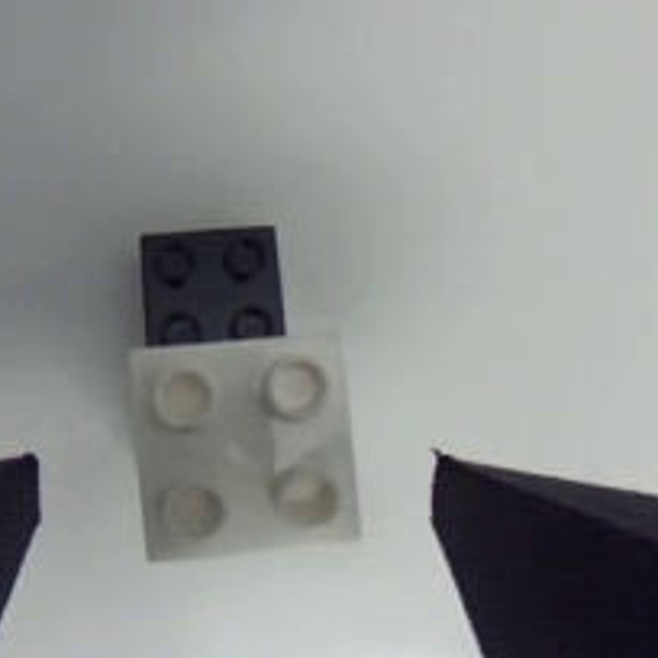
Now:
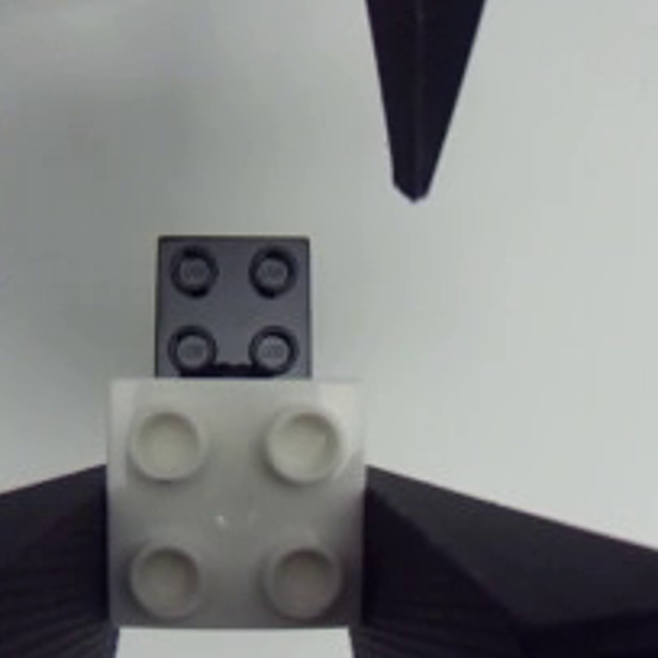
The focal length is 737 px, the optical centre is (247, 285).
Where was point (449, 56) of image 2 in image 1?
moved
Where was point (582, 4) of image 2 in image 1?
out of view
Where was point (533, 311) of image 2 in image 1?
out of view
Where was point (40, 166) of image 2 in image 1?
out of view
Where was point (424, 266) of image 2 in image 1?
out of view
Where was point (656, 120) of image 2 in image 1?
out of view
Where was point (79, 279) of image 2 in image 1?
out of view
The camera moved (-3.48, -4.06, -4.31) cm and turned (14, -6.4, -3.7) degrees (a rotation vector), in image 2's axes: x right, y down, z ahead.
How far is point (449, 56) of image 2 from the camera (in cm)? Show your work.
Same point in image 1: it moved, so can't triangulate
Depth ≈ 10.1 cm
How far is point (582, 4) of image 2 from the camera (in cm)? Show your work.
Same point in image 1: out of view, so can't triangulate
Depth ≈ 32.5 cm
